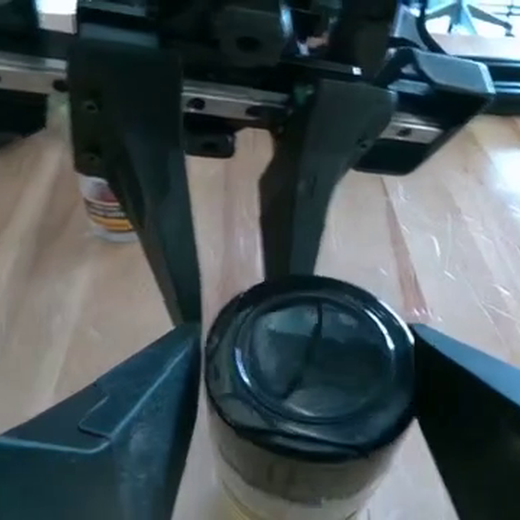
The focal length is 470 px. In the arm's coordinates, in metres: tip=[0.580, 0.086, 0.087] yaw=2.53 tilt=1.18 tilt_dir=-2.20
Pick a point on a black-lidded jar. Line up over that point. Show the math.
Black-lidded jar: pixel (309, 379)
Going straight down, the gripper lands at: (307, 343)
Gap right in the image ≈ -0.002 m
Gap up in the image ≈ -0.017 m
Image right, in the arm's axes = (cos(yaw), sin(yaw)) = (cos(2.53), sin(2.53)) = (-0.819, 0.574)
Image up, in the arm's axes = (-sin(yaw), cos(yaw)) = (-0.574, -0.819)
Move = gap right × image right + gap up × image up = -0.002 × (-0.819, 0.574) + (-0.017) × (-0.574, -0.819) = (0.011, 0.013) m
New position = tip + move = (0.580, 0.086) + (0.011, 0.013) = (0.591, 0.099) m
Distance to move = √(0.011² + 0.013²) = 0.017 m
Already lined up (within 0.02 m)? 0.017 < 0.02, so yes
